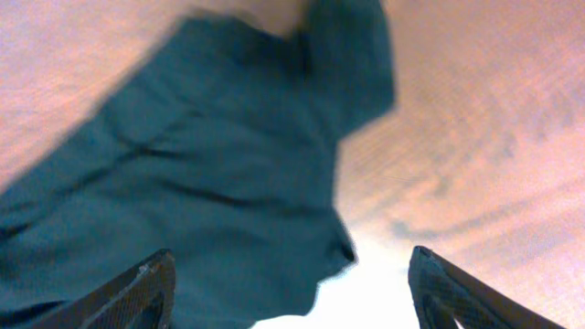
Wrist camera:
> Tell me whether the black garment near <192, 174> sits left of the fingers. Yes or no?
yes
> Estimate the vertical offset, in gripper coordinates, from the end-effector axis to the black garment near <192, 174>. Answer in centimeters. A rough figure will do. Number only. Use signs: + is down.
6
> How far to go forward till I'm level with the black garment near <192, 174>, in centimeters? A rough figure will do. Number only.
19
